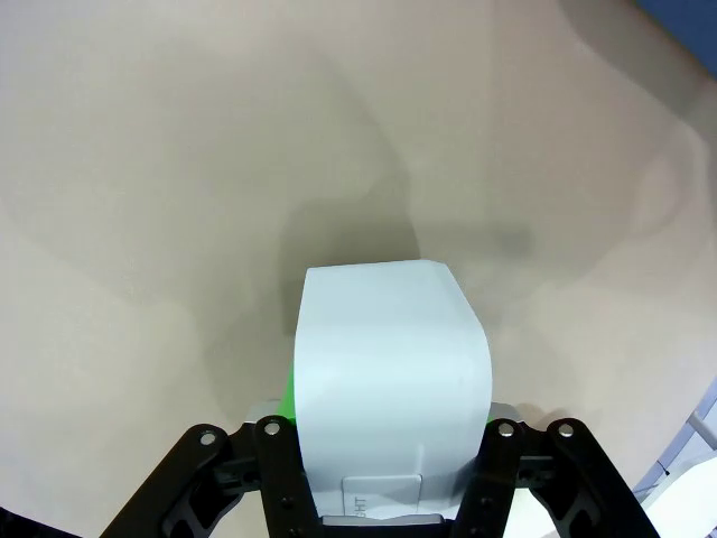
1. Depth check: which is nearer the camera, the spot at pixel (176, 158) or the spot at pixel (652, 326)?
spot at pixel (176, 158)
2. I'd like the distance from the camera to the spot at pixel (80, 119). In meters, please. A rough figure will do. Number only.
0.11
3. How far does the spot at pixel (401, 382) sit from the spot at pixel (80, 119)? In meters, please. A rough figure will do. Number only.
0.13
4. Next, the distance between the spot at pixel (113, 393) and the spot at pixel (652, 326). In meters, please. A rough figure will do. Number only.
0.29
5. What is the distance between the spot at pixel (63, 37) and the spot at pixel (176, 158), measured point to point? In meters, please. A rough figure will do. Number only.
0.07
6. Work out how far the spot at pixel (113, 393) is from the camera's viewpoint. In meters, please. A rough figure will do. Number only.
0.16
